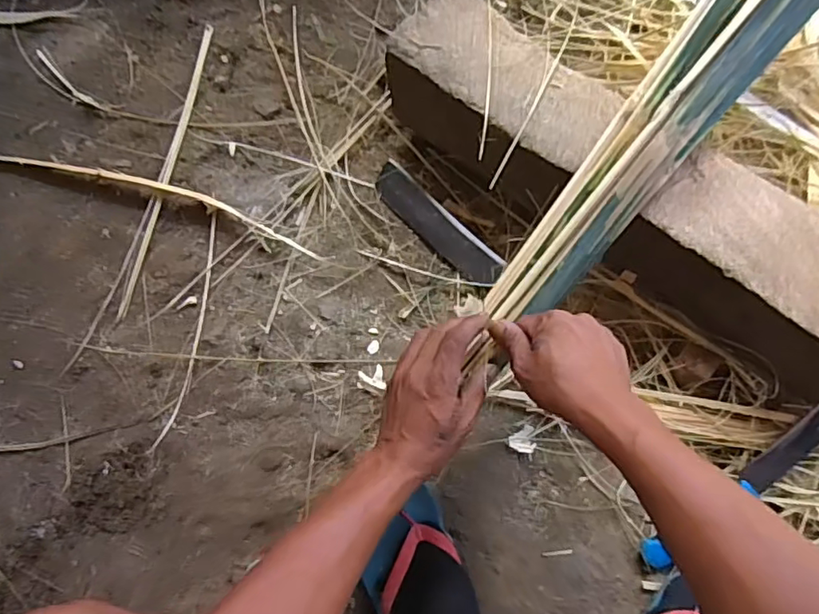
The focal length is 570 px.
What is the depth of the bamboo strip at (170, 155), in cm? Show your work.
Edges: (211, 27), (118, 320)
Physical span: about 37.6 cm
Span in pixels = sqrt((211 - 118)^2 + (320 - 27)^2) = 307 px
Depth = focal length * physical span / span in pixels = 570 * 37.6 / 307 = 69.8 cm
